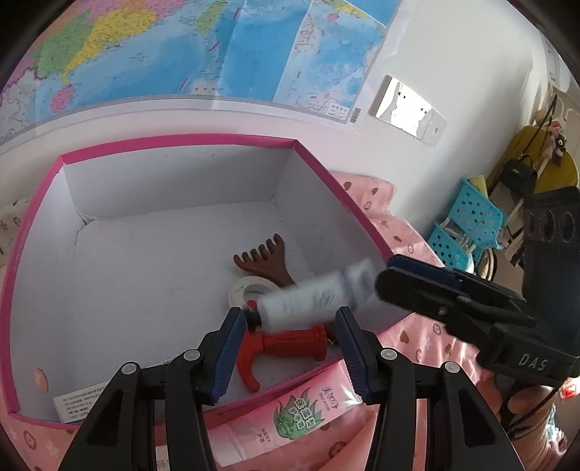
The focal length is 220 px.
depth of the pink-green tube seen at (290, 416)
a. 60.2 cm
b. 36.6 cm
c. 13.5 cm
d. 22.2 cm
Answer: c
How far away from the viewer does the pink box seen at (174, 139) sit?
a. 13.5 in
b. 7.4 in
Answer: b
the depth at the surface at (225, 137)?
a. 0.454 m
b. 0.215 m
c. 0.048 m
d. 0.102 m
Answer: b
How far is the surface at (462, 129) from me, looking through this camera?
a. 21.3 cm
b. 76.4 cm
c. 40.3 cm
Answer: c
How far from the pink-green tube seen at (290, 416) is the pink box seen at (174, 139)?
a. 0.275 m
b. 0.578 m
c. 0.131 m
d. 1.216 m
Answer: a
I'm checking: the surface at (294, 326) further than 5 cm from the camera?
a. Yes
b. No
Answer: a
